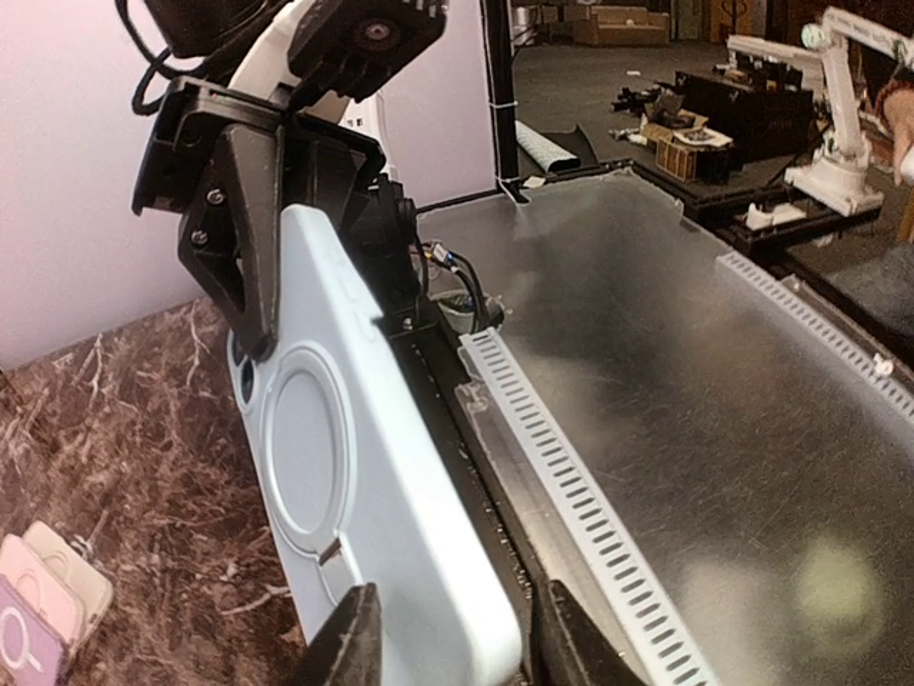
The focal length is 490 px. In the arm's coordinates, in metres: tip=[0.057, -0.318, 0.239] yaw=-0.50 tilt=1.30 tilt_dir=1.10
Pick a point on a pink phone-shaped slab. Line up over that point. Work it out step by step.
Pink phone-shaped slab: pixel (54, 603)
Spot straight below the gripper: (457, 605)
Offset right in the image ≈ -0.350 m
Offset up in the image ≈ 0.040 m
Image right, in the arm's axes = (cos(yaw), sin(yaw)) = (cos(-0.50), sin(-0.50)) = (0.878, -0.479)
Image up, in the arm's axes = (-sin(yaw), cos(yaw)) = (0.479, 0.878)
Move = offset right × image right + offset up × image up = -0.350 × (0.878, -0.479) + 0.040 × (0.479, 0.878) = (-0.288, 0.203) m
Target = tip + move = (0.057, -0.318) + (-0.288, 0.203) = (-0.231, -0.115) m
Length of the move = √((-0.288)² + 0.203²) = 0.352 m
Lined up to begin with (within 0.02 m)? 0.352 ≥ 0.02, so no
